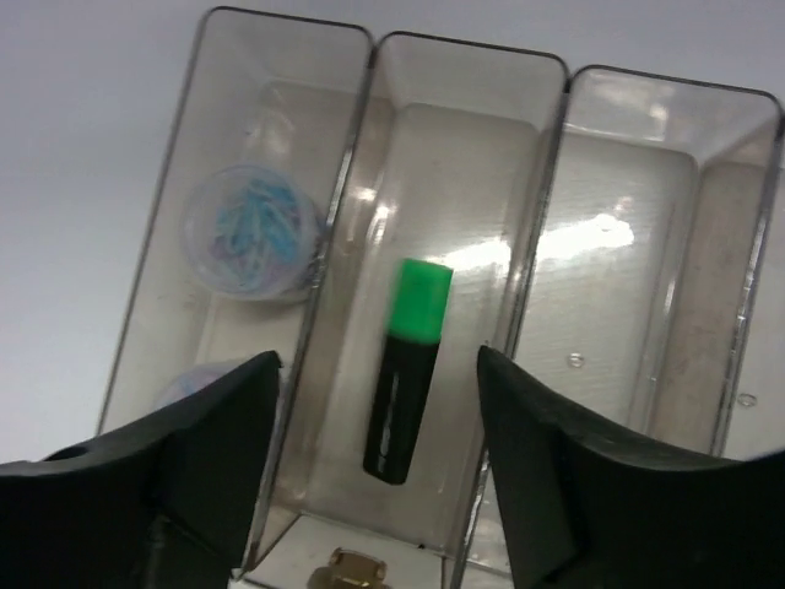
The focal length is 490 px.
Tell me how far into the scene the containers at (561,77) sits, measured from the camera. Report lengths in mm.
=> 191
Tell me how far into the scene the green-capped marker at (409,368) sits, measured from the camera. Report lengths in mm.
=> 224
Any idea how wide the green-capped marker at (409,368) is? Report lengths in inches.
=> 1
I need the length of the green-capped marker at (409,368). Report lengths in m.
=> 0.10
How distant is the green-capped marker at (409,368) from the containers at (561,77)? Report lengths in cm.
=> 14
